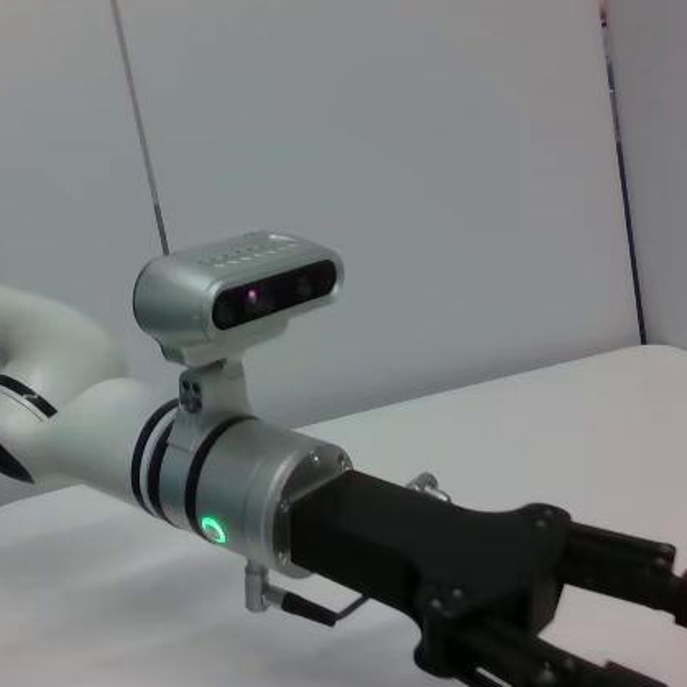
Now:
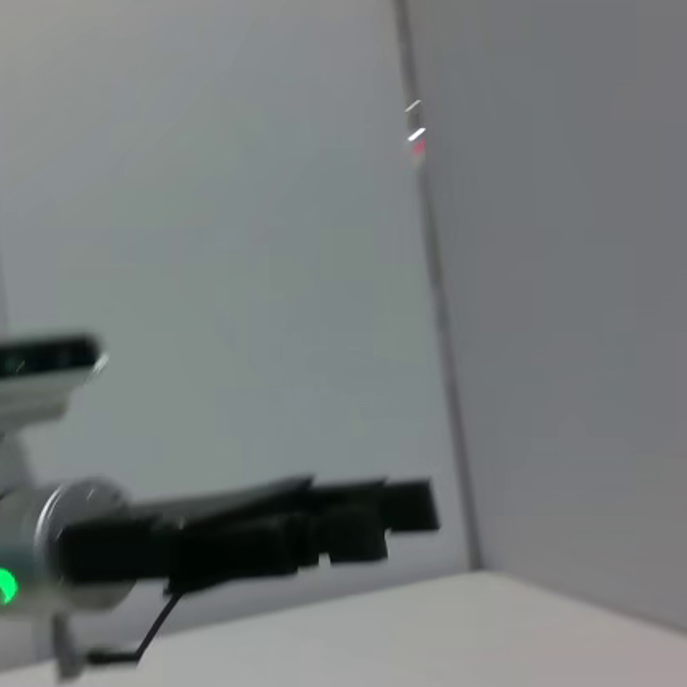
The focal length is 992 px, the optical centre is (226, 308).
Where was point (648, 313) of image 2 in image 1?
out of view
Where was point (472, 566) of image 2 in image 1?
[641, 339]
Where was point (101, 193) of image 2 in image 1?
out of view
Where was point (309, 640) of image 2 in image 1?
[460, 420]
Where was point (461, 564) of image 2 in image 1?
[622, 337]
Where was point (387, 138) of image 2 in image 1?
out of view
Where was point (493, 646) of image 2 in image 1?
[652, 421]
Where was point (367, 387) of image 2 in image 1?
[516, 162]
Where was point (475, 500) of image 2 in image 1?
[638, 271]
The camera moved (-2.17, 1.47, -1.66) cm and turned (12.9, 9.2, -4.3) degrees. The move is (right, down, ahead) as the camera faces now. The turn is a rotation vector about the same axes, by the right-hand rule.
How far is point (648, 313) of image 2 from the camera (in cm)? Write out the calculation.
In image 1: out of view, so can't triangulate
Depth ≈ 78.7 cm
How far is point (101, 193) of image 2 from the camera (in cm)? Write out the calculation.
In image 1: out of view, so can't triangulate
Depth ≈ 90.4 cm
